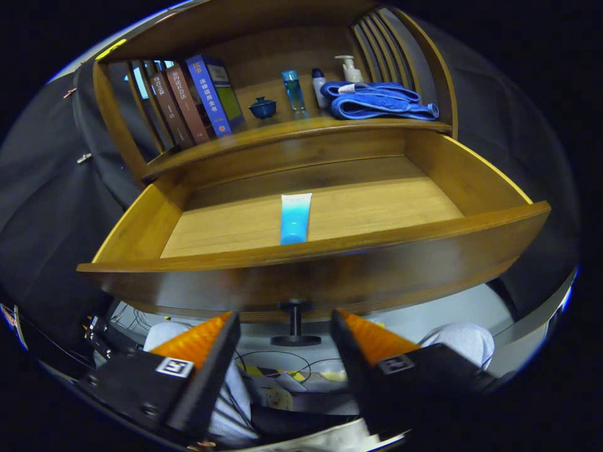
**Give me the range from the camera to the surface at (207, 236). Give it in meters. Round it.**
0.31

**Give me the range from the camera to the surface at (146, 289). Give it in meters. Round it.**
0.14

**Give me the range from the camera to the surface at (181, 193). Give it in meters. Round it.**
0.39

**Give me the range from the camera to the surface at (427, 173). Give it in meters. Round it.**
0.32

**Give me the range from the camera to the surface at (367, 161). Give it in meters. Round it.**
0.39

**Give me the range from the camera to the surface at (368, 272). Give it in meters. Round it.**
0.11

